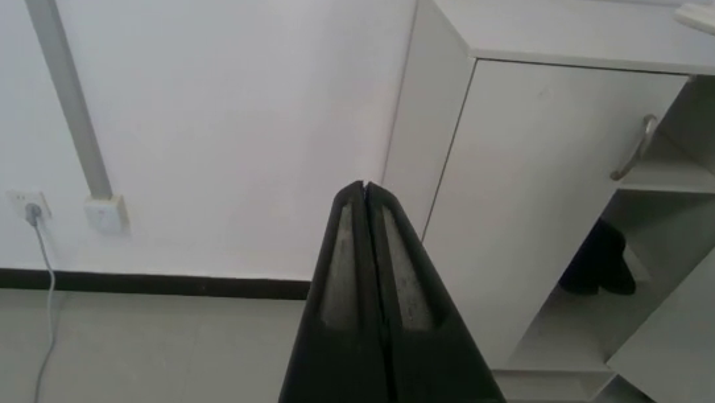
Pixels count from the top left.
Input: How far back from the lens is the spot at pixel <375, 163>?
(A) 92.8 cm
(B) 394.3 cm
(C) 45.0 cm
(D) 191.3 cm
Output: A
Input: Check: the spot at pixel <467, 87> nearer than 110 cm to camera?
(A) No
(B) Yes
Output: B
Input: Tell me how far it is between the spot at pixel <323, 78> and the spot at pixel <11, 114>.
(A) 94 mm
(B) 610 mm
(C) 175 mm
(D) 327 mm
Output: B
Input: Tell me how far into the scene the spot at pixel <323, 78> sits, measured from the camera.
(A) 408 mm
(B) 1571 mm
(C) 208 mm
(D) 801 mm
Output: D
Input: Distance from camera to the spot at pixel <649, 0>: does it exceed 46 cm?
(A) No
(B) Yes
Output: B
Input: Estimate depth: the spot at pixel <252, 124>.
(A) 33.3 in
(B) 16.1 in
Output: A
